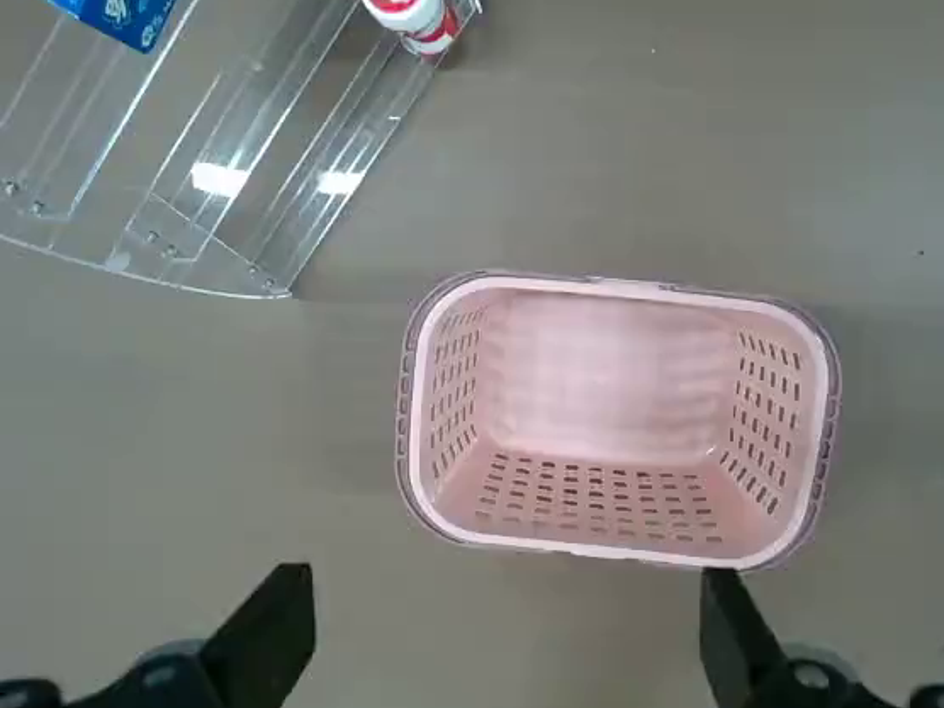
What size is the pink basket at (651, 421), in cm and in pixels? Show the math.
Real span ~ 30.0 cm
Edges: (400, 397), (832, 441)
Span in pixels = sqrt((832 - 400)**2 + (441 - 397)**2) = 434 px
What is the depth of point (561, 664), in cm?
67.7
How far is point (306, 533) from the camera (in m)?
0.666
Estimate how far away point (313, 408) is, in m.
0.645
